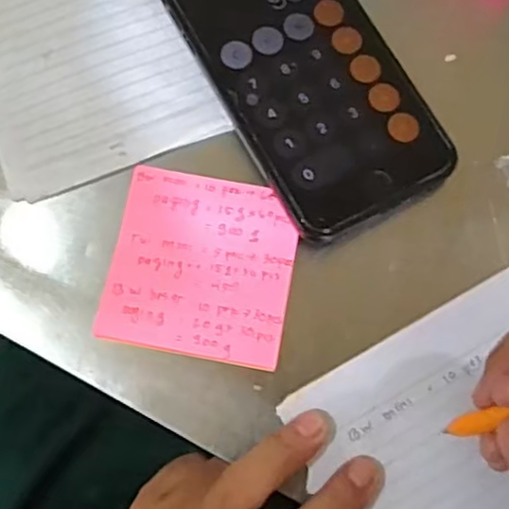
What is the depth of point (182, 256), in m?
0.275
